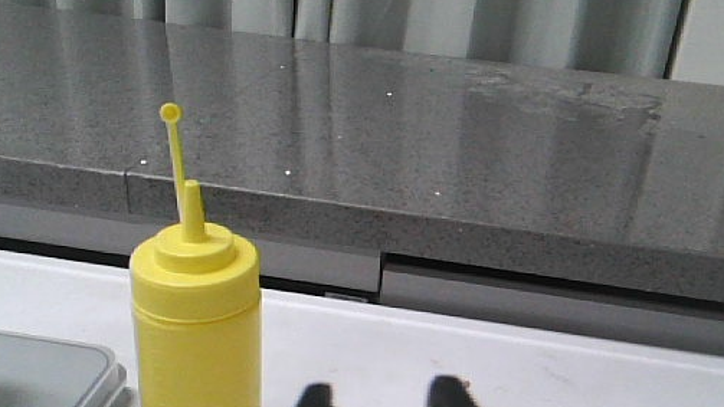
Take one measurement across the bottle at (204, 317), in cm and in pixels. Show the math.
Actual span ≈ 5.8 cm
Endpoints: (135, 320), (260, 315)
Apparent span = √((260 − 135)² + (320 − 315)²) = 125 px
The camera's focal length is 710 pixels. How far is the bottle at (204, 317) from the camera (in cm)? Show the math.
Depth = focal length × actual span ÷ apparent span = 710 × 5.8 ÷ 125 = 32.9 cm
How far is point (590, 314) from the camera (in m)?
0.604
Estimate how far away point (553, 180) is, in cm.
66.5
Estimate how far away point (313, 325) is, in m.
0.589
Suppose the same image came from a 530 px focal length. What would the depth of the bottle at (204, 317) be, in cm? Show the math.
Depth = focal length × actual span ÷ apparent span = 530 × 5.8 ÷ 125 = 24.6 cm
